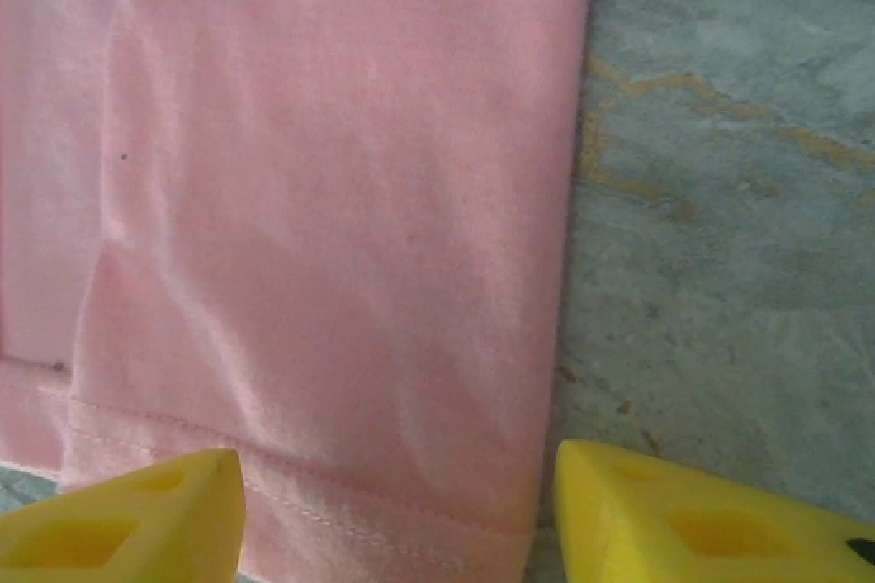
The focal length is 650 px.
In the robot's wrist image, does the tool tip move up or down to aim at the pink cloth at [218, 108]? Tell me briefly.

Up, in the image.

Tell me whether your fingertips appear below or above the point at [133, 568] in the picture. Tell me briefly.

The fingertips appear above the point at [133, 568] in the picture.

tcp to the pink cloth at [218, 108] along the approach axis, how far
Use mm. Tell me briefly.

51 mm in the pointing direction.

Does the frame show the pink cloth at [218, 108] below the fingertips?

No.

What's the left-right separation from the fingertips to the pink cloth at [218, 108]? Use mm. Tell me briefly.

34 mm to the left, roughly.

